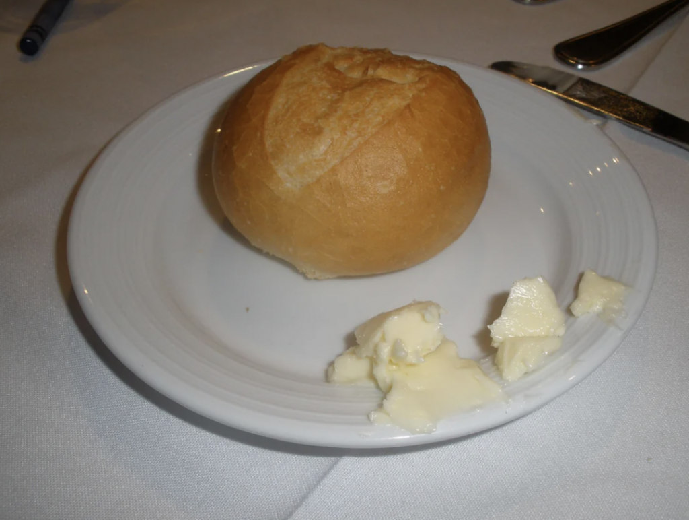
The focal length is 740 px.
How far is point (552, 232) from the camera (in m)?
0.23
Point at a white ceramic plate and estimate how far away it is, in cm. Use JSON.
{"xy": [296, 321], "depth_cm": 21.0}
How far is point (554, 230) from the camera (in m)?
0.23
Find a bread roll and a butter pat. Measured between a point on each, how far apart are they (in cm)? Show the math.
Bread roll: at (351, 161), depth ≈ 19.6 cm
Butter pat: at (412, 369), depth ≈ 17.7 cm
Difference across the image ≈ 5.4 cm
Depth difference = 19.6 − 17.7 = 1.9 cm
Distance = √(difference across the image² + depth difference²) = √(5.4² + 1.9²) = 5.7 cm
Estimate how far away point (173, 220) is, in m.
0.23
